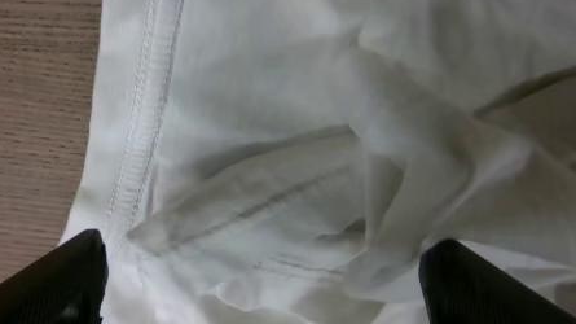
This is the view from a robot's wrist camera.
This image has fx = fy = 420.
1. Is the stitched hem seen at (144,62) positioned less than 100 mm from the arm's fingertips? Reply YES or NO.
YES
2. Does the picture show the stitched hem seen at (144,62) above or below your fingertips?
above
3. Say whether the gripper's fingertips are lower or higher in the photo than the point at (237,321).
higher
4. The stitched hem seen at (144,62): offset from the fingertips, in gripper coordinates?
left: 32 mm; up: 32 mm; forward: 36 mm
